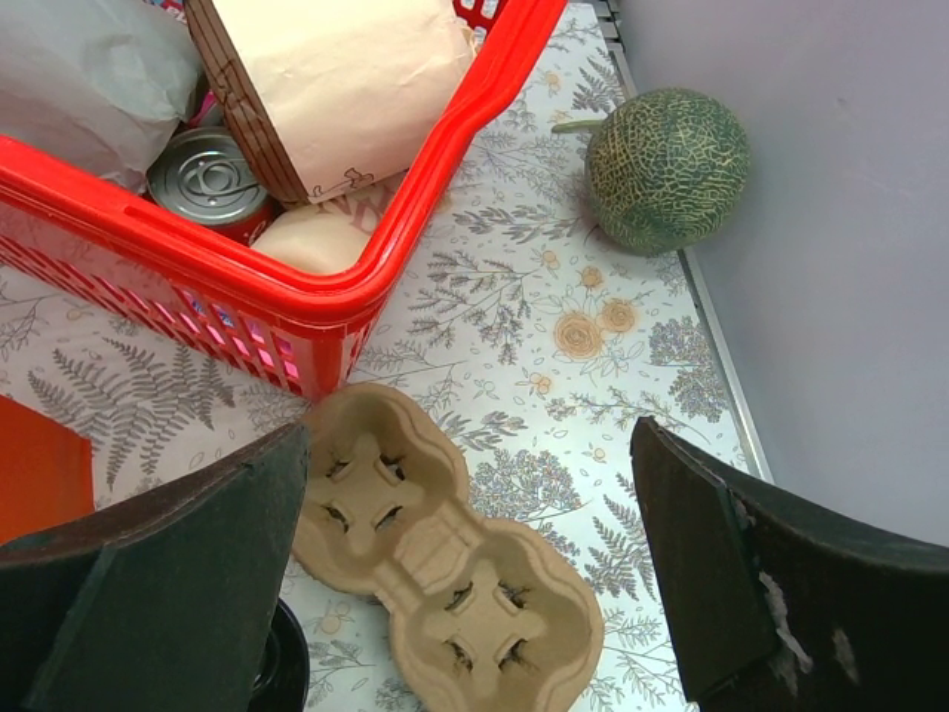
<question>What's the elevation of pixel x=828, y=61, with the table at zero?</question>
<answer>Measured up from the table, pixel x=828, y=61 is at 15.2 cm.</answer>
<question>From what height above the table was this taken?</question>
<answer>The lens's height over the table is 39.7 cm.</answer>
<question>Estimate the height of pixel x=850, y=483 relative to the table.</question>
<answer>Relative to the table, the height of pixel x=850, y=483 is 4.1 cm.</answer>
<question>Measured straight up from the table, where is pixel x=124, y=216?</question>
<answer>Pixel x=124, y=216 is 24.1 cm above the table.</answer>
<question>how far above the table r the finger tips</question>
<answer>To bring its tips level with the table, the hand must descend 25.3 cm.</answer>
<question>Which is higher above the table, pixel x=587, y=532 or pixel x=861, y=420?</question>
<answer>Of pixel x=587, y=532 and pixel x=861, y=420, pixel x=861, y=420 is higher.</answer>
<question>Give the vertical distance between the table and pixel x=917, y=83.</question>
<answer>Pixel x=917, y=83 is 19.0 cm above the table.</answer>
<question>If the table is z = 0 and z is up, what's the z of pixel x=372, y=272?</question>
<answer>Relative to the table, the height of pixel x=372, y=272 is 24.1 cm.</answer>
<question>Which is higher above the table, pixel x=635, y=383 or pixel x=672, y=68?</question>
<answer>The one that's higher is pixel x=672, y=68.</answer>
